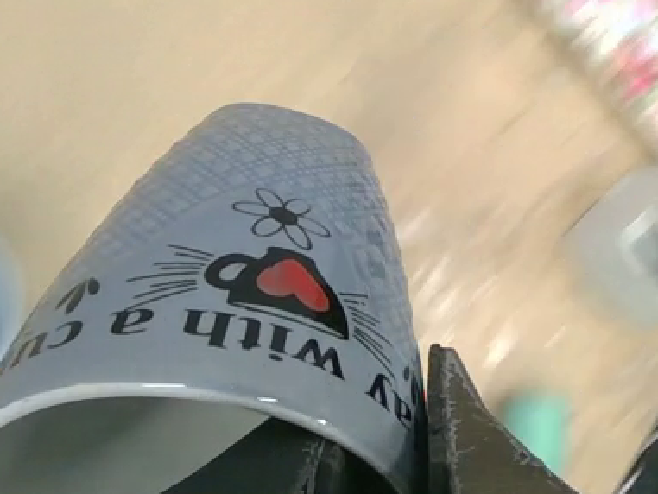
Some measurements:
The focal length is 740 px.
The point at column 468, row 420 and the point at column 6, row 187: distance?
[A] 40 cm [B] 26 cm
A
is the point at column 468, row 420 behind the point at column 272, row 57 depth-wise
[A] Yes [B] No
B
I'm wondering how far the point at column 30, row 190 is from the point at column 527, row 104.
[A] 23 cm [B] 33 cm [C] 15 cm [D] 11 cm
B
